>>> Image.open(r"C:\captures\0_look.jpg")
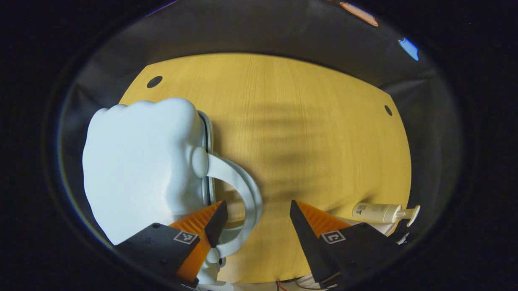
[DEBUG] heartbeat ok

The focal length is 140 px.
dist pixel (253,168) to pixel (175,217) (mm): 156
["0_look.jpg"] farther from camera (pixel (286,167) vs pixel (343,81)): pixel (343,81)
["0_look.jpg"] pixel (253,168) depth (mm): 226
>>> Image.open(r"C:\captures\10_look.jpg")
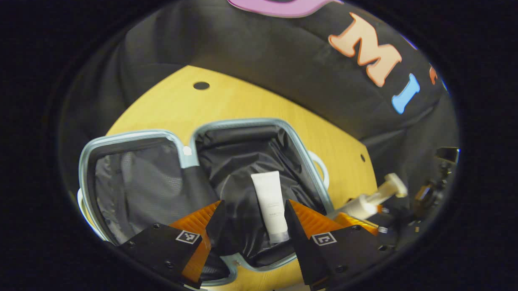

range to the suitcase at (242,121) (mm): 254
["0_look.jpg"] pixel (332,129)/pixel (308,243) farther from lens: pixel (332,129)
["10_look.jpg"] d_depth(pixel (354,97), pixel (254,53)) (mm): 77
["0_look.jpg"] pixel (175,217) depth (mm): 89
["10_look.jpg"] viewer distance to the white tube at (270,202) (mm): 224
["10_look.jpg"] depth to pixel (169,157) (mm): 172
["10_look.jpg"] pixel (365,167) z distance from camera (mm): 558
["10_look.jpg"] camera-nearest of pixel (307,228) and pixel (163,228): pixel (163,228)
